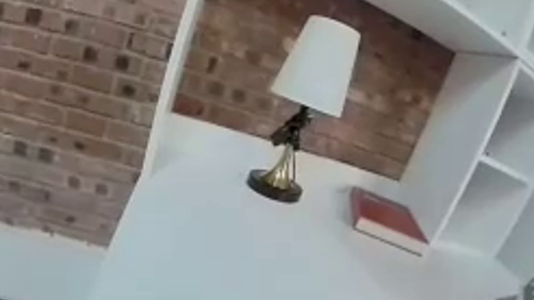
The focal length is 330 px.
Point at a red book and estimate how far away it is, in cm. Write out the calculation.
Pixel: (385, 220)
Edge pixels: (351, 206), (424, 236)
Apparent span = √((424 − 351)² + (236 − 206)²) = 79 px
True span ≈ 18.7 cm
Distance from the camera = focal length × true span ÷ apparent span = 330 × 18.7 ÷ 79 = 78.1 cm
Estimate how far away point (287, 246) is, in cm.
53.2
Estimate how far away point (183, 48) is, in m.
0.545
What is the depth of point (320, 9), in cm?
80.5
